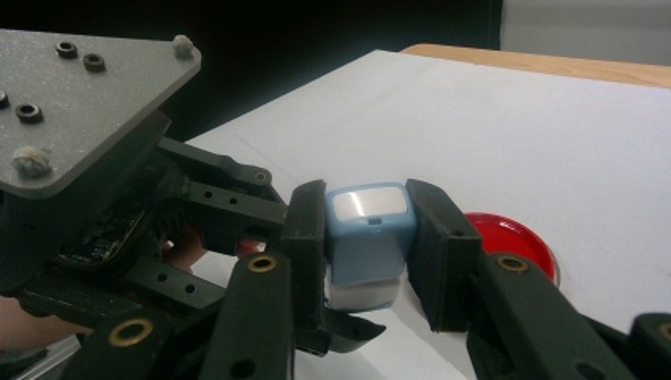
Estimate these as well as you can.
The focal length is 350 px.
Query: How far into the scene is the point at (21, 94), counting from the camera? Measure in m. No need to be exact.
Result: 0.08 meters, roughly.
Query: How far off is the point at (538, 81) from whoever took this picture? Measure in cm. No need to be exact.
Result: Depth: 37 centimeters.
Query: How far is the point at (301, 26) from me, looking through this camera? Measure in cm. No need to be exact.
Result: The point at (301, 26) sits about 64 centimeters away.
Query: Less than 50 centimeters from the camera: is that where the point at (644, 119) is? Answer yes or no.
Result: Yes.
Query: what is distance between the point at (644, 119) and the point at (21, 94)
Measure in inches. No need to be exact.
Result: The distance is about 15 inches.
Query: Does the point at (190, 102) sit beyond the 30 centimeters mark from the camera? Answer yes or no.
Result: Yes.
